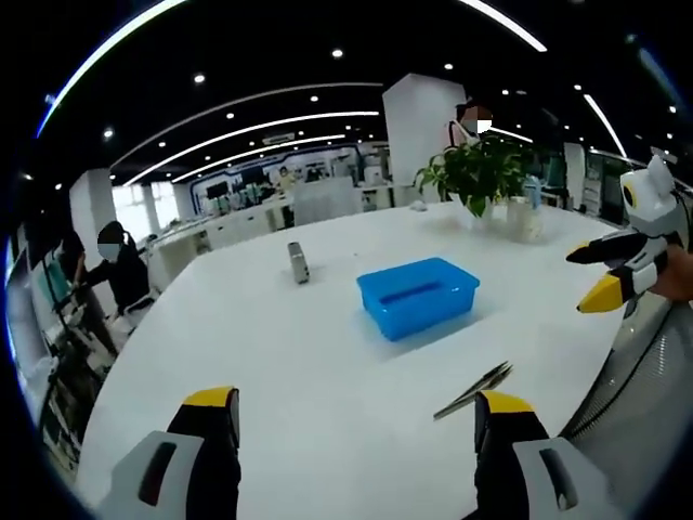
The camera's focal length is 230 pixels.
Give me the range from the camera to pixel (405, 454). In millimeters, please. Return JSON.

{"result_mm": 169}

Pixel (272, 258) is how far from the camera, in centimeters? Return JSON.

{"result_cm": 70.9}

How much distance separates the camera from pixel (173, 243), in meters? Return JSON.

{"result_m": 2.338}

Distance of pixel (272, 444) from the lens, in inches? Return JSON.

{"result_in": 7.3}

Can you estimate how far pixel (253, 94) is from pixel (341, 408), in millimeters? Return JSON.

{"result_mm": 3953}

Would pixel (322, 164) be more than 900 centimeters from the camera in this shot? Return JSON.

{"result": false}

